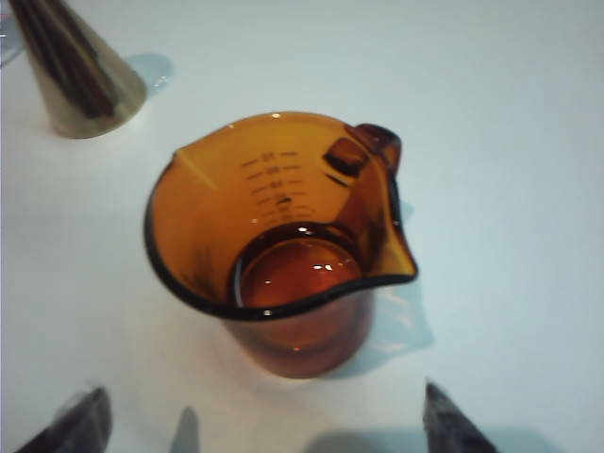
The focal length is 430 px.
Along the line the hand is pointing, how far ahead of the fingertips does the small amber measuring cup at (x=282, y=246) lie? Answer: About 6.2 cm
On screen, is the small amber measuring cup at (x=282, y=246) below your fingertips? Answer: No
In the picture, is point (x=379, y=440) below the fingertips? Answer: Yes
